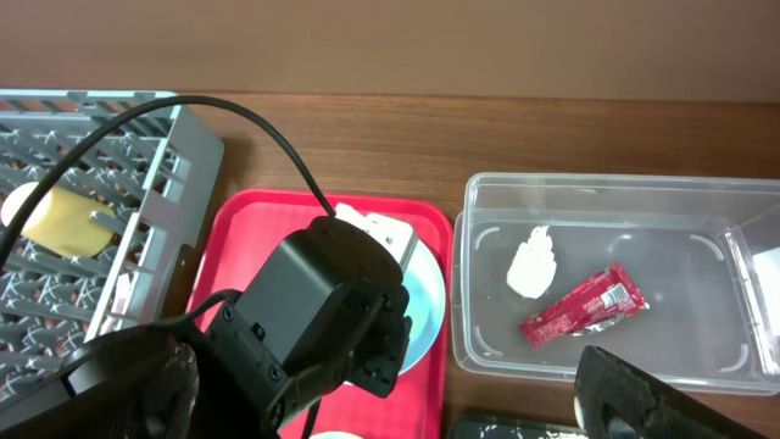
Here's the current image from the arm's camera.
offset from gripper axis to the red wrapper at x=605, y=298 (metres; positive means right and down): (0.229, 0.178)
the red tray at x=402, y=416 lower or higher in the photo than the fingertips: lower
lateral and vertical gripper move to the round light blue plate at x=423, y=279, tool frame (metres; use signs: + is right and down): (0.040, 0.180)
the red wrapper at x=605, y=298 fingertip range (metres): 0.399
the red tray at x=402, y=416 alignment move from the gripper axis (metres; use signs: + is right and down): (0.015, 0.282)
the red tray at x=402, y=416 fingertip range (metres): 0.353
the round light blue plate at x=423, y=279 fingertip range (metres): 0.360
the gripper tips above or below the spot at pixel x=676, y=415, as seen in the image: above
